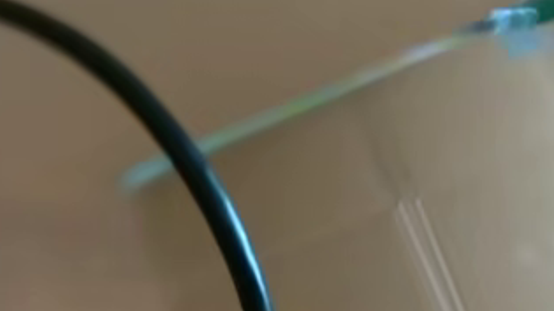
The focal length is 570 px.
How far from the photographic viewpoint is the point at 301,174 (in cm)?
100.1

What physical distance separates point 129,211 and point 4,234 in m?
0.313

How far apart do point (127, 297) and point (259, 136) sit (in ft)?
1.231

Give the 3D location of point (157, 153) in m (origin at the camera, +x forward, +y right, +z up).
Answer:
(1.033, -0.214, 0.002)

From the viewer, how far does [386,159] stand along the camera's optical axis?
96.9 cm

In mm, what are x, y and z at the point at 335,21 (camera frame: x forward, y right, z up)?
(790, 79, 180)

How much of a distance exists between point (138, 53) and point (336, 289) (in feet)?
1.640

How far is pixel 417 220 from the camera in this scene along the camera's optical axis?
0.935 m

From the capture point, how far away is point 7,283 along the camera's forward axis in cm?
59.6

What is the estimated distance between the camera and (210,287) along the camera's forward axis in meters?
0.997

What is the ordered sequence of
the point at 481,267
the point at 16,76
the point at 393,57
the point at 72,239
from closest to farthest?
the point at 16,76 → the point at 72,239 → the point at 481,267 → the point at 393,57

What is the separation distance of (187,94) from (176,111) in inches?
2.21

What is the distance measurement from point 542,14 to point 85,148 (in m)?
0.760

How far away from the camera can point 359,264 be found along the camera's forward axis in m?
0.943

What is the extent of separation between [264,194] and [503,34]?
19.05 inches

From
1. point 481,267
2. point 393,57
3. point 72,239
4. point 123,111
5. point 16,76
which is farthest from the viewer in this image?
point 393,57

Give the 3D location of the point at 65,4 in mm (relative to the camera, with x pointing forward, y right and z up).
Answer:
(579, -209, 149)

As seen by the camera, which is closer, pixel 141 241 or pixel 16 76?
pixel 16 76

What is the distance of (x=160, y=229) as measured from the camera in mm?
1022

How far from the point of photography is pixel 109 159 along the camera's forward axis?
3.109ft

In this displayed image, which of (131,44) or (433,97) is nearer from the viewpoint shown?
(131,44)

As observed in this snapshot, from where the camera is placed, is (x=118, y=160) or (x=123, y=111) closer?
(x=123, y=111)

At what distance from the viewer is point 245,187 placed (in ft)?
3.360
